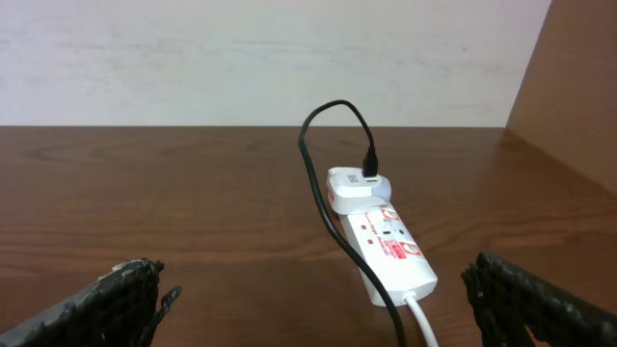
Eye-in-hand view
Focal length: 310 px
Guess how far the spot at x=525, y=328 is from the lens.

0.066m

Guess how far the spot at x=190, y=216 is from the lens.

0.379m

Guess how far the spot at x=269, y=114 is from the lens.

0.613m

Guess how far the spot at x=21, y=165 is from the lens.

0.455m

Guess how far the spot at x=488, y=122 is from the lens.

0.695m

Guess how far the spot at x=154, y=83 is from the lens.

0.552m

